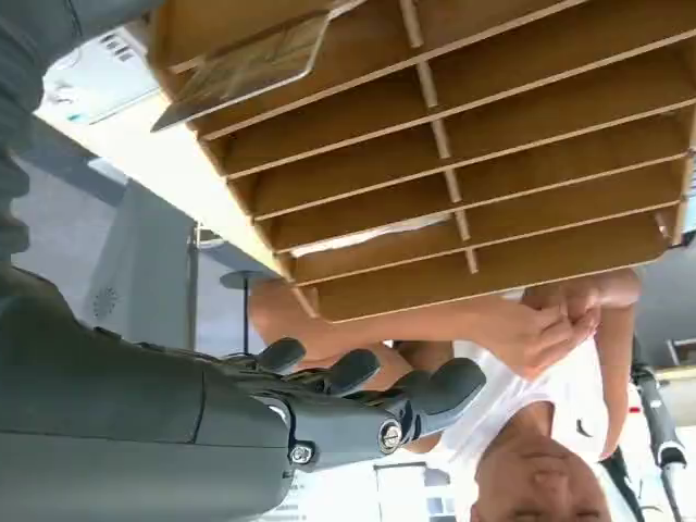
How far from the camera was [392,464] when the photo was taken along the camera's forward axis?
199.84 inches

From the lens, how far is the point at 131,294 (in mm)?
1260

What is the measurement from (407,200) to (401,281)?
0.057 meters

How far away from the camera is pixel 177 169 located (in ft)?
1.193

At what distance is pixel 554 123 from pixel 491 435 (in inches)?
25.95

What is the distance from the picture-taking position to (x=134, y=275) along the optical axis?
4.233 feet

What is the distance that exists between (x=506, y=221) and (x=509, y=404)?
0.578m

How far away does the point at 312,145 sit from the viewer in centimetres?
21.0

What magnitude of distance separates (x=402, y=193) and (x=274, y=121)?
0.073 metres

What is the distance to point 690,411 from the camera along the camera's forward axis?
7.960ft

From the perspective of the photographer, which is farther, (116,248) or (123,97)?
(116,248)

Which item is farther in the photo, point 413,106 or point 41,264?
point 41,264

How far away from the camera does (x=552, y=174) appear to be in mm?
220

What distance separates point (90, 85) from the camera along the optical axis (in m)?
0.242

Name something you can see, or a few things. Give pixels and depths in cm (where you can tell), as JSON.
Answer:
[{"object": "translucent card", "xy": [244, 65], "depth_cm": 15.8}, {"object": "white card", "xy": [356, 238]}]

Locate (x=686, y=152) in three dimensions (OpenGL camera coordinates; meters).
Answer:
(0.148, 0.047, -0.205)

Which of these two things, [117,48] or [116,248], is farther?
[116,248]

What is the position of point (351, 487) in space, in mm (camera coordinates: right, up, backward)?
(40, -2331, -4799)
